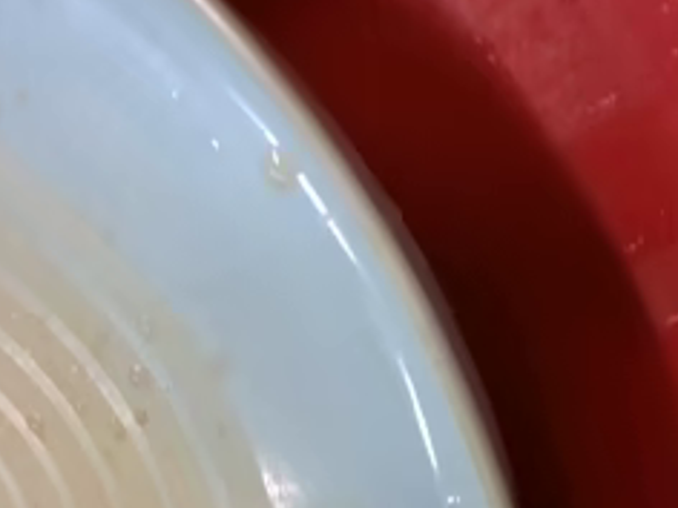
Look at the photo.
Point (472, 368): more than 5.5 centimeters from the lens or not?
Yes.
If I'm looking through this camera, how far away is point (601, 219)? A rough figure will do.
8 centimeters.
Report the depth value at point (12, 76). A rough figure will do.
10 centimeters.
